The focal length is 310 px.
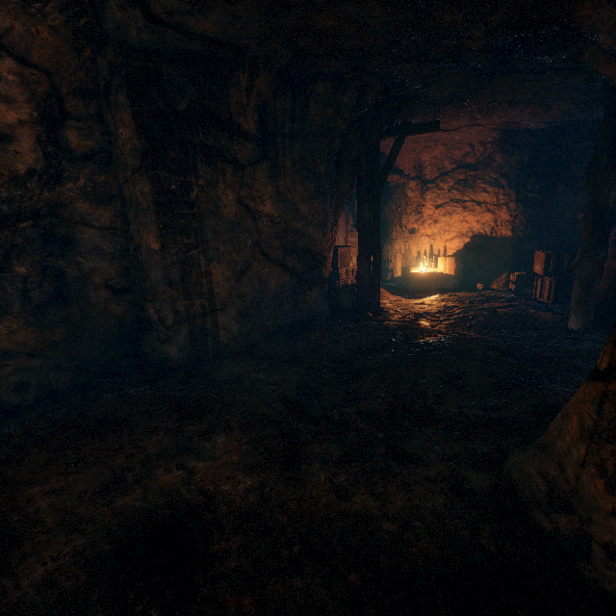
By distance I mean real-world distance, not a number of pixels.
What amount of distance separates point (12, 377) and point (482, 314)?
838 centimetres

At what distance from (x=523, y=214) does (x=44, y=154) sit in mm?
11133

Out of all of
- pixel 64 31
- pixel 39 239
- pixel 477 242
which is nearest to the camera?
pixel 64 31

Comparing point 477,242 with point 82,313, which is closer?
point 82,313

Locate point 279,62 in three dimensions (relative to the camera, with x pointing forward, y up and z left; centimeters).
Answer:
(456, 364, 42)

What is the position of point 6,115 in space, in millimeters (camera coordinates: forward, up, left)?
(3908, 2437, 3829)

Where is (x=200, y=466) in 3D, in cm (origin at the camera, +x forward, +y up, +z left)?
(264, -136, 92)

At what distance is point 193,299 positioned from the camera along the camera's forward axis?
16.4ft

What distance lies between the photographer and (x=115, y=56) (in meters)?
4.05

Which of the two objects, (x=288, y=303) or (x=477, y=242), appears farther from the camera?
(x=477, y=242)

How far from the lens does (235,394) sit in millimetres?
3875

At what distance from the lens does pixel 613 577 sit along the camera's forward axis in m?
1.63

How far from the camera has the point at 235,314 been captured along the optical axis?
17.2 feet

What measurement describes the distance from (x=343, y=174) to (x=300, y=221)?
5.41ft

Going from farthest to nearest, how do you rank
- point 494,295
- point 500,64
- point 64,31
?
point 494,295 > point 500,64 > point 64,31

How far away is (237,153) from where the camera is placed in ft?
16.6

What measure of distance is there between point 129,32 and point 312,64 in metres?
2.45

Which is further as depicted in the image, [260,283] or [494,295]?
[494,295]

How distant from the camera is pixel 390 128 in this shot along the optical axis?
675 centimetres

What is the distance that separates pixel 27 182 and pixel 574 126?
471 inches

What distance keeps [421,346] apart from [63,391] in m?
5.55

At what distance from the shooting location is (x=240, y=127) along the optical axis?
495cm

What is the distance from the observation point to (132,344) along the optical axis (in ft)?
18.1
